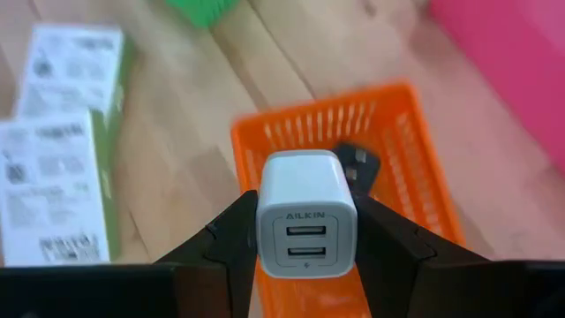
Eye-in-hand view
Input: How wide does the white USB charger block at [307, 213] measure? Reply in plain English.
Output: About 3.1 centimetres.
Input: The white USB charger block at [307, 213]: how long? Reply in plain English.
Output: 4.7 centimetres or so.
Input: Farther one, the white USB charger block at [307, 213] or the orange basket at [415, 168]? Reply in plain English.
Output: The orange basket is further.
